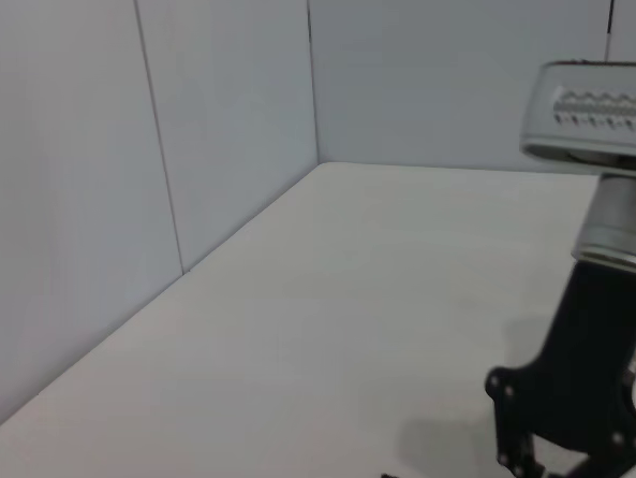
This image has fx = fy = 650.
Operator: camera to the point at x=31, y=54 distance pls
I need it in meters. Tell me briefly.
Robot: Its depth is about 0.482 m.
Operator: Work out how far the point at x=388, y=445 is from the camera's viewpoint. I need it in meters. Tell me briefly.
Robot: 0.451 m, roughly.
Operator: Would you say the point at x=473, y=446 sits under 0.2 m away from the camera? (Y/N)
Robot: N
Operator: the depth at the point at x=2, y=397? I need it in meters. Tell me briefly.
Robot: Looks like 0.502 m.
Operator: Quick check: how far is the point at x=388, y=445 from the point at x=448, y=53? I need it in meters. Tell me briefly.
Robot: Straight line: 0.597 m.
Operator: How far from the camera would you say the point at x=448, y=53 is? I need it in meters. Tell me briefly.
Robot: Approximately 0.885 m.
